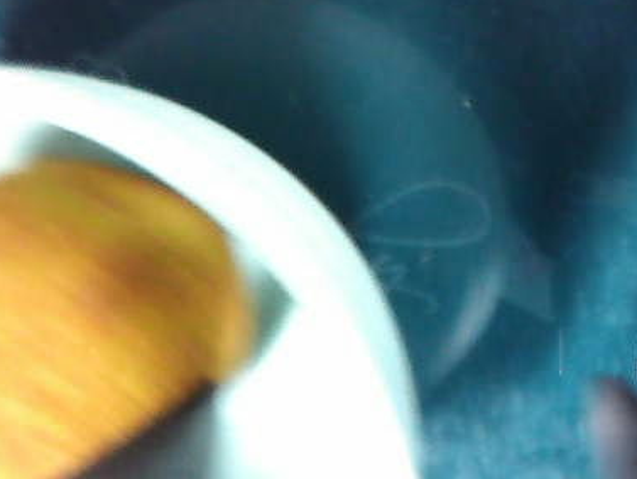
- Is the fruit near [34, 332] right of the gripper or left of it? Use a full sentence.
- To bring the tool in line with the fruit near [34, 332], nudge it left.
